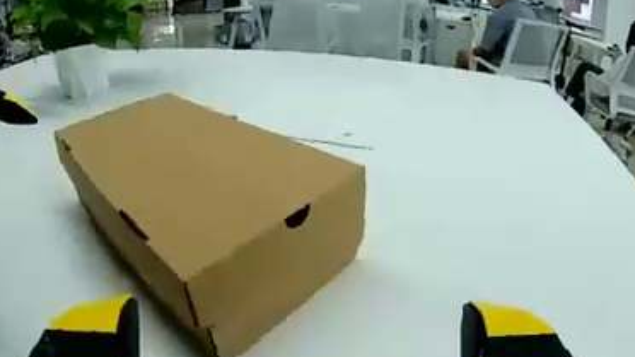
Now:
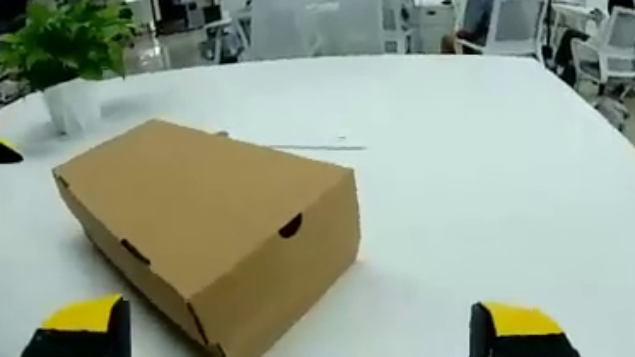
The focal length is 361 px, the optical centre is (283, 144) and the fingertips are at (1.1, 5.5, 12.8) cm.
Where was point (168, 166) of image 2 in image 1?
[176, 141]
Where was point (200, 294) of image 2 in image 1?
[197, 277]
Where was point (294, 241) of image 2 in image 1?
[298, 232]
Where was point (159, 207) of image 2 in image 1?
[163, 181]
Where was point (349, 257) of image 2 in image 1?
[351, 252]
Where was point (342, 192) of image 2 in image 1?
[351, 188]
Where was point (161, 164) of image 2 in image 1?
[169, 138]
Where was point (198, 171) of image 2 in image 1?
[208, 151]
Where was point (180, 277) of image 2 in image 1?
[178, 257]
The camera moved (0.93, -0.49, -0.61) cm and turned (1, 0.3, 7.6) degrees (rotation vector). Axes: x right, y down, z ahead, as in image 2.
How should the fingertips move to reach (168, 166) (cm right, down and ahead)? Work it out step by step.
Match in image 1: (176, 141)
Lens distortion: small
With the camera's turn undone = (176, 141) rotated by (-1, -0.3, -7.6) degrees = (175, 162)
Shift in x = 175 - 168 = 7 px, too small to triangulate
Depth ~ 31.3 cm
Right of the camera ~ -10.4 cm
Down from the camera ~ 2.0 cm
From the fingertips = (right, down, depth) - fingertips = (-10.4, 2.0, 31.3) - (1.1, 5.5, 12.8) = (-11.5, -3.5, 18.5) cm
Between the fingers? no
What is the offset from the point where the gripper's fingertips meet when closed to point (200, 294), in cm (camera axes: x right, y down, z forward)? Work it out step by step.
Match in image 1: (197, 277)
Lens distortion: too large to triangulate
Depth ~ 17.1 cm
Right of the camera ~ -4.3 cm
Down from the camera ~ 7.8 cm
From the fingertips = (right, down, depth) - fingertips = (-4.3, 7.8, 17.1) - (1.1, 5.5, 12.8) = (-5.4, 2.3, 4.3) cm
Between the fingers? no
